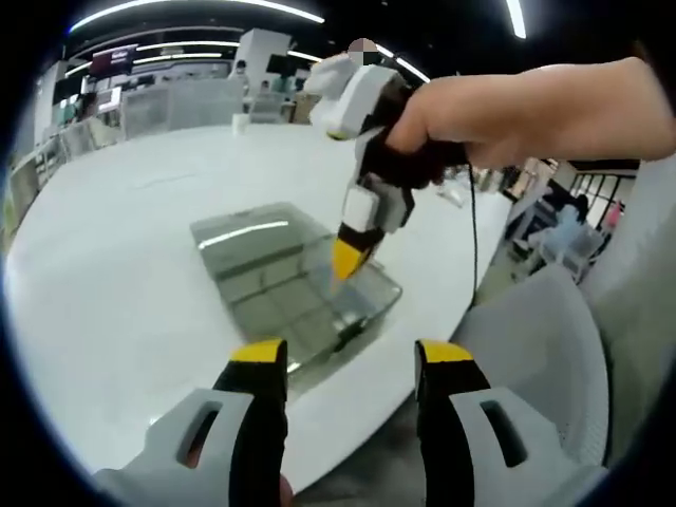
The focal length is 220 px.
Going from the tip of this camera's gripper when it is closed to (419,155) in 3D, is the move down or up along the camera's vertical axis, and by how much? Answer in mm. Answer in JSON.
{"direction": "up", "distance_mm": 115}

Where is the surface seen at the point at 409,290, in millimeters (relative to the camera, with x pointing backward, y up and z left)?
(-310, -64, -89)

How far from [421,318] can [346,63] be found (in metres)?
0.29

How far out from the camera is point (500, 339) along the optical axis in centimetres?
19.9

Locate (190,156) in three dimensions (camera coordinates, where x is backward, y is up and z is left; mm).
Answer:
(-491, 255, 447)

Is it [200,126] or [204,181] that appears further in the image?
[200,126]

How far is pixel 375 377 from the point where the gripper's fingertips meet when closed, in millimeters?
112

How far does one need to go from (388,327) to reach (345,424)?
12.5cm

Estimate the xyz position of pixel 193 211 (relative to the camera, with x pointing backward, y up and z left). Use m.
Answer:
(-0.314, 0.058, 0.260)

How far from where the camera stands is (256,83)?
3.03 meters

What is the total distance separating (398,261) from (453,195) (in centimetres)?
49.5

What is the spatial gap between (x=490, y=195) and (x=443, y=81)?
4.363ft

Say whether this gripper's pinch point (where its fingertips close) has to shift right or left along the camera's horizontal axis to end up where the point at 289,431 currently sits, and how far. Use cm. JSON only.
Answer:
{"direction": "left", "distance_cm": 4.4}

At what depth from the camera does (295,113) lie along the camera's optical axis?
3.50m

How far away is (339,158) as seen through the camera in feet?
2.40

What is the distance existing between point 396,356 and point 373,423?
0.08 metres

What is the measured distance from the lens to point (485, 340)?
0.731ft

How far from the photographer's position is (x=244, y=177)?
17.80 inches

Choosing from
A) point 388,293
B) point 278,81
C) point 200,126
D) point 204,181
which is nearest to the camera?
point 388,293

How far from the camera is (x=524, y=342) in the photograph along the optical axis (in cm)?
15.9

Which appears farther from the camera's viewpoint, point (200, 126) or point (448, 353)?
point (200, 126)

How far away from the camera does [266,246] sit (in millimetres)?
262

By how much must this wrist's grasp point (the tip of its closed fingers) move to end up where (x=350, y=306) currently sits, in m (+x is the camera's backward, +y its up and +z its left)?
(-0.135, -0.021, -0.006)

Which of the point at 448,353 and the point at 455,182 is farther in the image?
the point at 455,182

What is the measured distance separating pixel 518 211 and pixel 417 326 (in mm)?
1173

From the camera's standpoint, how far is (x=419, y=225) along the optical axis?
19.26 inches

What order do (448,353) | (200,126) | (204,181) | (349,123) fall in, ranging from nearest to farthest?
(448,353) → (349,123) → (204,181) → (200,126)
